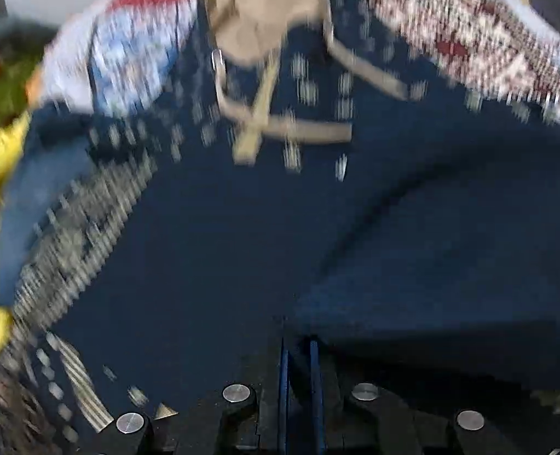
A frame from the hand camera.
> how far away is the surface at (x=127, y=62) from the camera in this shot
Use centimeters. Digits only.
39
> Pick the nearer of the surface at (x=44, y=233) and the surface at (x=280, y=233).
surface at (x=280, y=233)
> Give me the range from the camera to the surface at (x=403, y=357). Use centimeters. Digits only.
10
